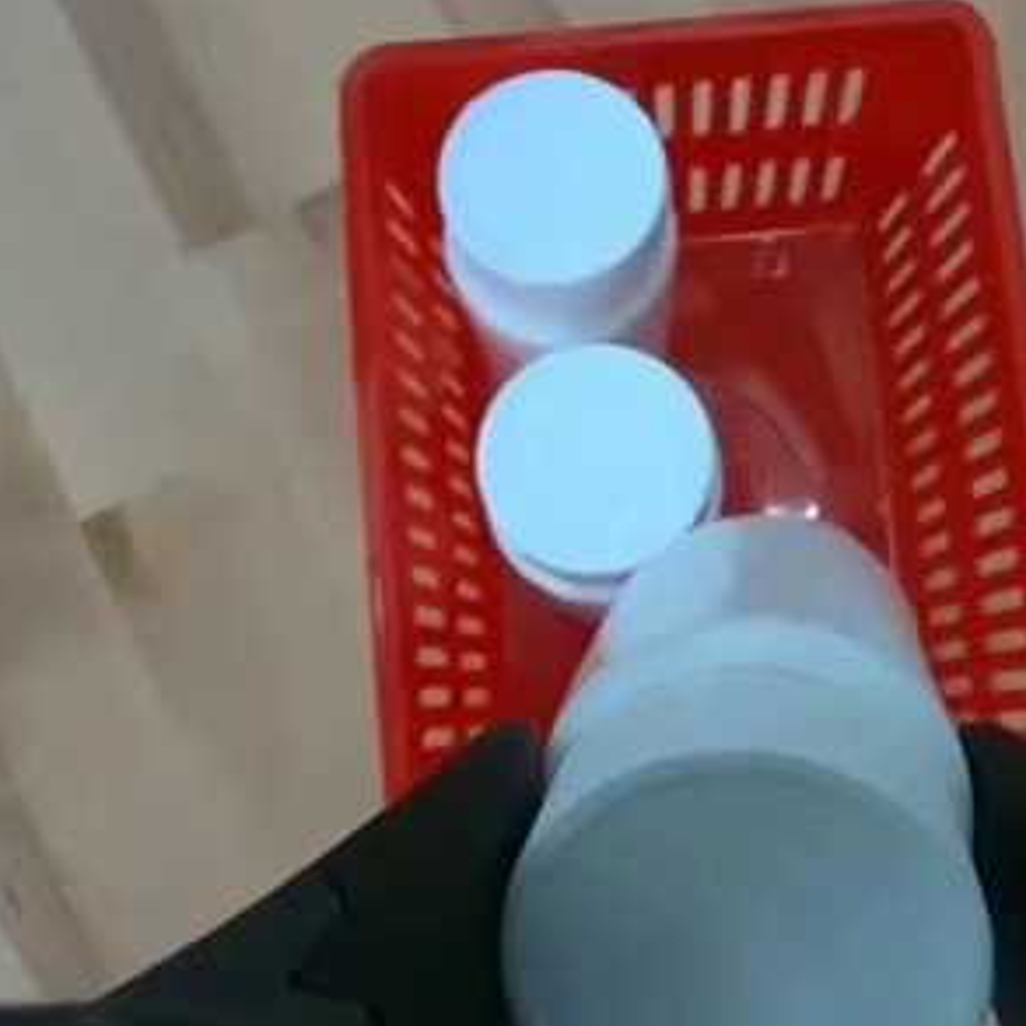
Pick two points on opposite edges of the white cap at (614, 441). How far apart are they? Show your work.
True span ≈ 3.6 cm
Edges: (494, 532), (687, 387)
Span in pixels = sqrt((687 - 494)^2 + (532 - 387)^2) = 241 px
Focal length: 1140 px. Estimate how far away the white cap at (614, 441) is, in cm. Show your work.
Distance = focal length * true span / span in pixels = 1140 * 3.6 / 241 = 17.0 cm
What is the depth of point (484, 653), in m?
0.223
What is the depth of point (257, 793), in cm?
23.4
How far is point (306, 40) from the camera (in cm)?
25.5
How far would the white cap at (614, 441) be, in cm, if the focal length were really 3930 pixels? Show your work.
Distance = focal length * true span / span in pixels = 3930 * 3.6 / 241 = 58.7 cm
